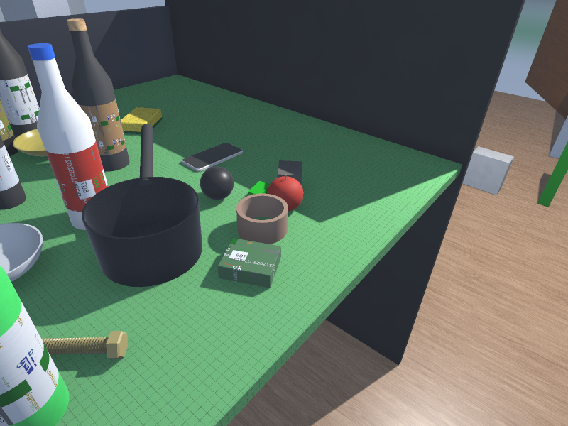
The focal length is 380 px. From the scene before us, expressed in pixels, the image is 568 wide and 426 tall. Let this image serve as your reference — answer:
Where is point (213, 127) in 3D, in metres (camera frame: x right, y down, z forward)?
(-0.199, -0.241, 1.080)

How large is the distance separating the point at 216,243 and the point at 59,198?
0.356 m

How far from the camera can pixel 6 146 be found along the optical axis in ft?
2.929

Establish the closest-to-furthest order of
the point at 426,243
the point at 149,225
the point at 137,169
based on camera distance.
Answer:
the point at 149,225 → the point at 137,169 → the point at 426,243

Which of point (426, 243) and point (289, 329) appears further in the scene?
point (426, 243)

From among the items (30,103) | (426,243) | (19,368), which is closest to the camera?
(19,368)

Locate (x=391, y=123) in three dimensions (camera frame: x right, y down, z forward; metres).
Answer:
(0.283, -0.236, 1.011)

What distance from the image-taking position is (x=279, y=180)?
28.54 inches

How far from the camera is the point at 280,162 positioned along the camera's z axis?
2.686 feet

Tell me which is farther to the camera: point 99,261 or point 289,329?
point 99,261

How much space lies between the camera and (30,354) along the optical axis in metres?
0.362

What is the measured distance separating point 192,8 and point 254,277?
1.089 m

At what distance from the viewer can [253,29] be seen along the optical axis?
116.6 cm

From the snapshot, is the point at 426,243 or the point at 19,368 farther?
the point at 426,243

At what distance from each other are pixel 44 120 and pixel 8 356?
377 millimetres

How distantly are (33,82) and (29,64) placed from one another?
0.047 meters

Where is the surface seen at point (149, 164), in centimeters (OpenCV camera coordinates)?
(-24.0, -8.7, 68.7)

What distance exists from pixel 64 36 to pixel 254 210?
893 mm

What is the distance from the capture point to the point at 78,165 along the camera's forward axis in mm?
620

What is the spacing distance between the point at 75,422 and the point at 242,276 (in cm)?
26.7

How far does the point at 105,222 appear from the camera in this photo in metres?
0.639

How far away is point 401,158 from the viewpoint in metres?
0.955

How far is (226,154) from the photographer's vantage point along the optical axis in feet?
3.045
